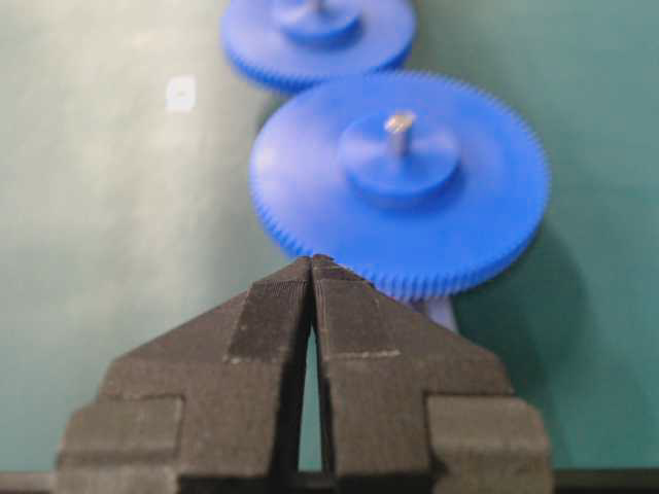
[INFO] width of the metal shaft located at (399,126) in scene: 0.013 m
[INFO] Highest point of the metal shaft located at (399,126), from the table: 0.082 m
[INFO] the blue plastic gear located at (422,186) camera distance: 0.323 m
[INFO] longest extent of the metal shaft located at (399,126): 0.020 m
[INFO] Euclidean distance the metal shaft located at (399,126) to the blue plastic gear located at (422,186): 0.031 m
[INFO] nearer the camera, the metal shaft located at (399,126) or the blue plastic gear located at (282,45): the metal shaft
